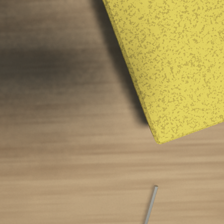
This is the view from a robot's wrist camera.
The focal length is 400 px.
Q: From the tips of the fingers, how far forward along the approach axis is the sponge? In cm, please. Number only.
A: 10.7
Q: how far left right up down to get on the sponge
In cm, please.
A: 4.3 to the right, then 2.2 up
